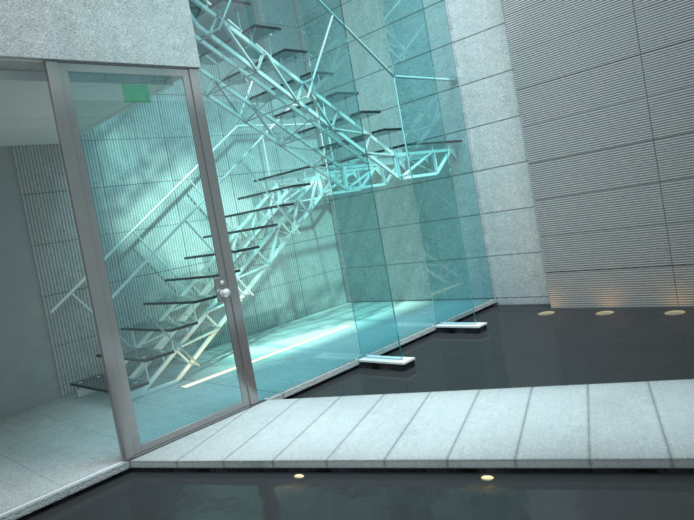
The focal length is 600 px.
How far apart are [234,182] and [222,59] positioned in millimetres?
764

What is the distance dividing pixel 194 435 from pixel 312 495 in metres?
1.07

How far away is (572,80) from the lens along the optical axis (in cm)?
469

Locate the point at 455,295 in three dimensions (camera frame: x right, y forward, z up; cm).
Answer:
(87, 483, -45)

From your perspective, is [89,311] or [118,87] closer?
[118,87]

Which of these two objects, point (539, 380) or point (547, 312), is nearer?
point (539, 380)

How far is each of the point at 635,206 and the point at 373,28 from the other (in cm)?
244

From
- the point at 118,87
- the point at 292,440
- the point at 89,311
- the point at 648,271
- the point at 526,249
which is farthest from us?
the point at 526,249

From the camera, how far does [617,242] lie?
465 cm

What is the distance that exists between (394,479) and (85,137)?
87.8 inches

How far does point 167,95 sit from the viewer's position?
135 inches

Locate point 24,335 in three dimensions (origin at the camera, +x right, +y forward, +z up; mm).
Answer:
(-2461, 4588, -736)

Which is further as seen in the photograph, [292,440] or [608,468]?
[292,440]

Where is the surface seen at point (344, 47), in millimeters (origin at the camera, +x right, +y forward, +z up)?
(-16, 3990, 1273)

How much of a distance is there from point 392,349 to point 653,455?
82.9 inches

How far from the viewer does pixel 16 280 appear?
15.0 ft

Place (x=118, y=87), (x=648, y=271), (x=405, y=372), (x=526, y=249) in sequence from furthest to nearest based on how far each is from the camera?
(x=526, y=249)
(x=648, y=271)
(x=405, y=372)
(x=118, y=87)

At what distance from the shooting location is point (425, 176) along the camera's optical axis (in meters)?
4.85

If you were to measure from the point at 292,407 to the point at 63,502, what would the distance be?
1224 millimetres

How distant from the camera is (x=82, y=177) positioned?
303 cm

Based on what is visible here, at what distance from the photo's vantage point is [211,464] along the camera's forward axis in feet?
9.37

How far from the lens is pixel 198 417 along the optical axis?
11.1 feet

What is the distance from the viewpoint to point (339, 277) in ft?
14.0
